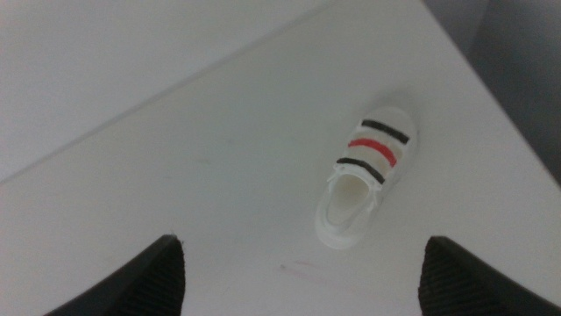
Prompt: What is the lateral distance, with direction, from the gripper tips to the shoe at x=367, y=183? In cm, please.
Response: 6.2 cm to the right

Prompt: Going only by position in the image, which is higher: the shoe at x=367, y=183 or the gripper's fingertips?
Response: the shoe at x=367, y=183

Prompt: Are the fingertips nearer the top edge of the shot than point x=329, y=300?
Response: yes

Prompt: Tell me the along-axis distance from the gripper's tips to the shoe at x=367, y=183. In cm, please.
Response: 18.5 cm

